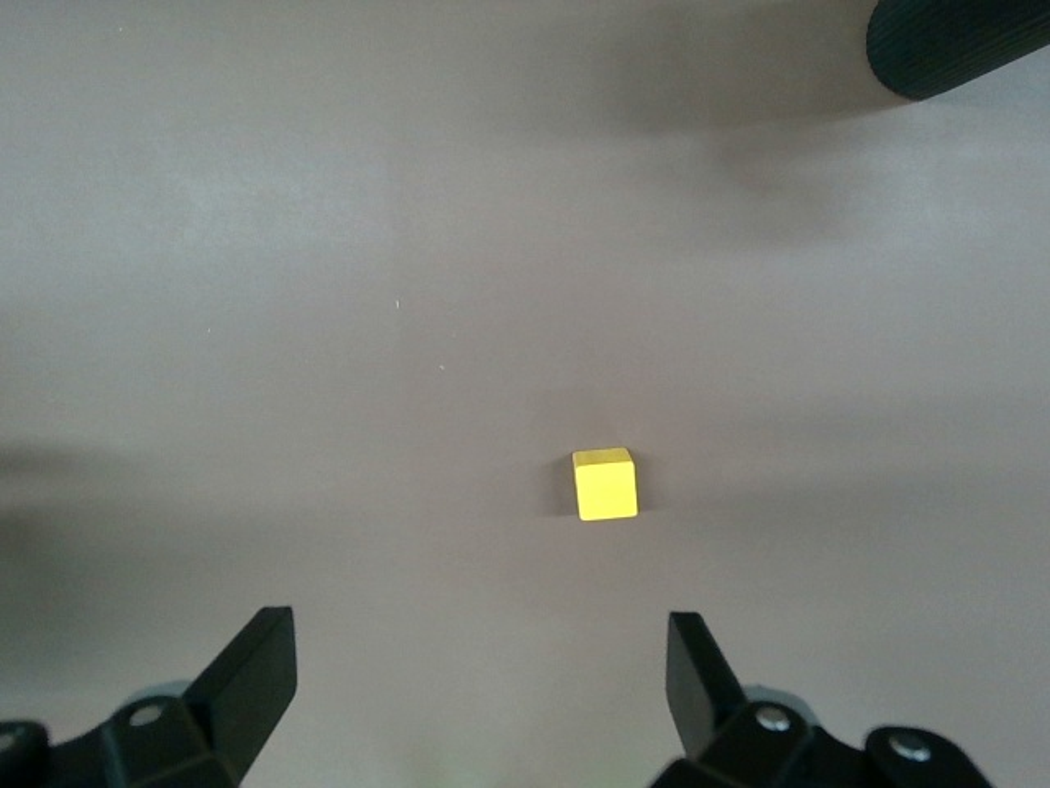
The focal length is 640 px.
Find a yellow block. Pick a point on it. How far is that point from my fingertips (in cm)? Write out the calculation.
Where the fingertips would meet: pixel (487, 627), depth ≈ 16.4 cm
Yellow block: pixel (607, 493), depth ≈ 54.0 cm
Ahead = object depth − fingertip depth = 54.0 − 16.4 = 37.6 cm
Right of the fingertips ≈ 7.8 cm
Down from the fingertips ≈ 2.2 cm
Total distance = √(ahead² + right² + down²) = √(37.6² + 7.8² + 2.2²) = 38.5 cm
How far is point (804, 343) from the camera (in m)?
0.563
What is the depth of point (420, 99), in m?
0.534
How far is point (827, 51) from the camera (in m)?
0.521
